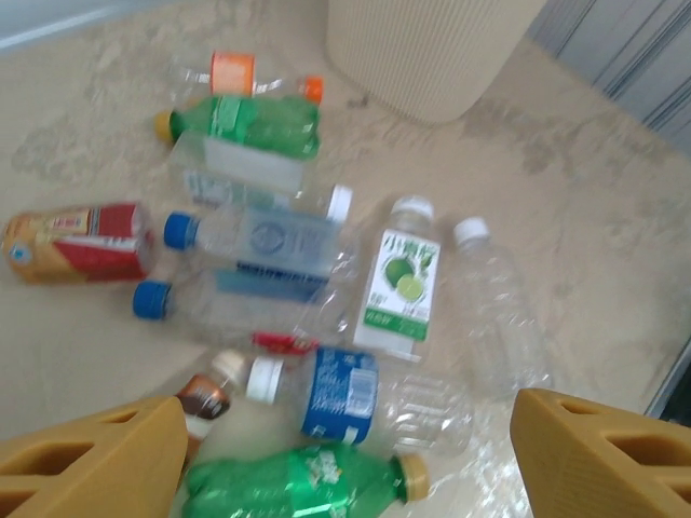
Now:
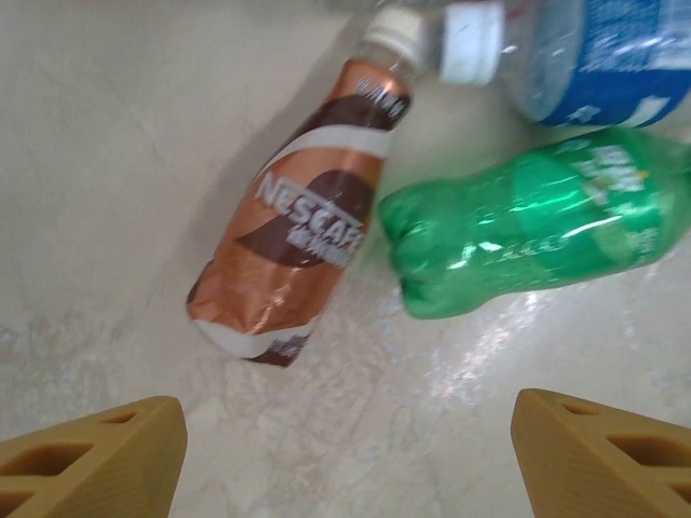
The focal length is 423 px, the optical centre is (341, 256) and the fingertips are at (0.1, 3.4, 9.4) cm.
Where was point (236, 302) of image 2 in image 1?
out of view
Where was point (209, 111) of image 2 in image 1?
[98, 384]
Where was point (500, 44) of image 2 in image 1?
[279, 383]
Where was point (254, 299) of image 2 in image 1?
out of view
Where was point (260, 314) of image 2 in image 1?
out of view
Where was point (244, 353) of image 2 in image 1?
out of view
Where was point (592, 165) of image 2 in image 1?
[315, 461]
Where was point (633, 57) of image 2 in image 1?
[336, 405]
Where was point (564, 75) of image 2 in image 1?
[304, 407]
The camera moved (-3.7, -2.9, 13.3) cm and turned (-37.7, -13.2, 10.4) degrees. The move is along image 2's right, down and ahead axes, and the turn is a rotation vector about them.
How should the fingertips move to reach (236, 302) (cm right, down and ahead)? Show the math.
Match in image 1: out of view, so can't triangulate
Depth by eye ≈ 17.4 cm
Right of the camera = (x − centre x) × depth ÷ focal length = (236 − 341) × 17.4 ÷ 423 = -4.3 cm
Down from the camera = (y − centre y) × depth ÷ focal length = (302 − 256) × 17.4 ÷ 423 = 1.9 cm
From the fingertips = (right, down, depth) − fingertips = (-4.3, 1.9, 17.4) − (0.1, 3.4, 9.4) = (-4.4, -1.5, 8.0) cm
Is that point where the fingertips would close? no
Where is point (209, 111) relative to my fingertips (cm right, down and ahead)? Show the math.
Match in image 1: (98, 384)
Lens distortion: small, but the point shifts too little to triangulate reliably
Depth by eye ≈ 22.0 cm
Right of the camera = (x − centre x) × depth ÷ focal length = (209 − 341) × 22.0 ÷ 423 = -6.9 cm
Down from the camera = (y − centre y) × depth ÷ focal length = (111 − 256) × 22.0 ÷ 423 = -7.5 cm
From the fingertips = (right, down, depth) − fingertips = (-6.9, -7.5, 22.0) − (0.1, 3.4, 9.4) = (-7.0, -10.9, 12.6) cm
Is that point where the fingertips would close? no
